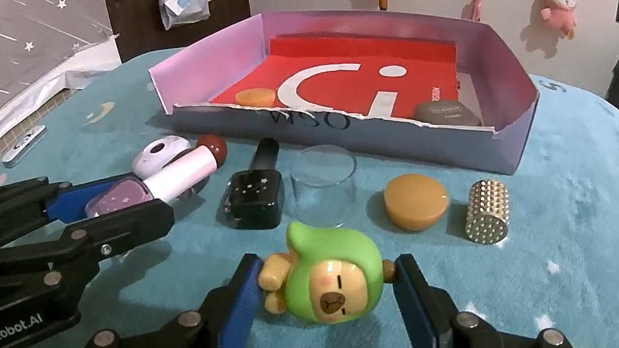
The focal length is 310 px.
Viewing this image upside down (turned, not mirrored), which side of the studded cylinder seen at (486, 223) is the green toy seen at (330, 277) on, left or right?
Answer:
right
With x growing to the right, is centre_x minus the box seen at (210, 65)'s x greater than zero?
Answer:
yes
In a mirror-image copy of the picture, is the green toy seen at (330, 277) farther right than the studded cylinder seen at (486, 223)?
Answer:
yes
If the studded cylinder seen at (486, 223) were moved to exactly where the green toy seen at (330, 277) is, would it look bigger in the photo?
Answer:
yes
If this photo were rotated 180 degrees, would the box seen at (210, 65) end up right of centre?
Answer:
yes
